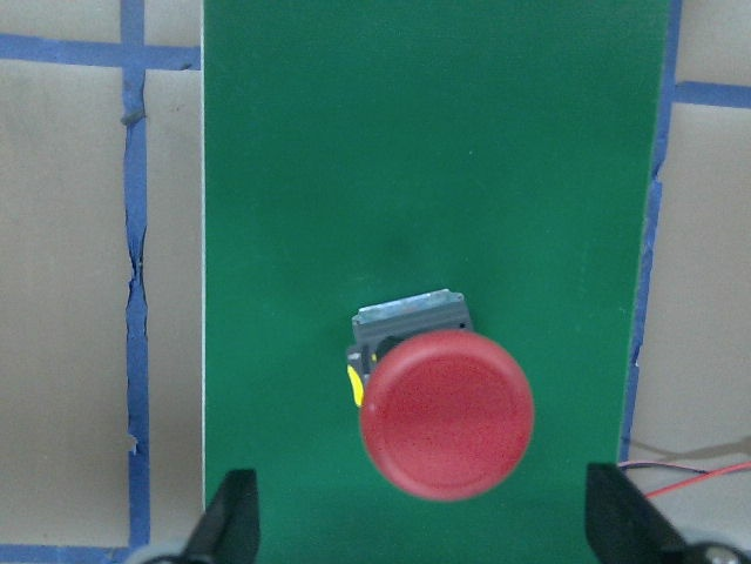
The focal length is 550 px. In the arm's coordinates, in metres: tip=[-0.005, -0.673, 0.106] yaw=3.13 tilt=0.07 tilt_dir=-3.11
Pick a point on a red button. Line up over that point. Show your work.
Red button: at (447, 414)
Spot straight below the gripper: (418, 478)
Error right in the picture ~ 0.006 m
Error up in the picture ~ 0.025 m
Picture right, in the arm's axes = (cos(yaw), sin(yaw)) = (cos(3.13), sin(3.13)) = (-1.000, 0.012)
Picture up, in the arm's axes = (-sin(yaw), cos(yaw)) = (-0.012, -1.000)
Move = error right * picture right + error up * picture up = 0.006 * (-1.000, 0.012) + 0.025 * (-0.012, -1.000) = (-0.006, -0.025) m
Target = tip + move = (-0.005, -0.673) + (-0.006, -0.025) = (-0.011, -0.698) m
Length of the move = sqrt((-0.006)**2 + (-0.025)**2) = 0.026 m
Lined up to begin with (within 0.02 m)? 0.026 >= 0.02, so no
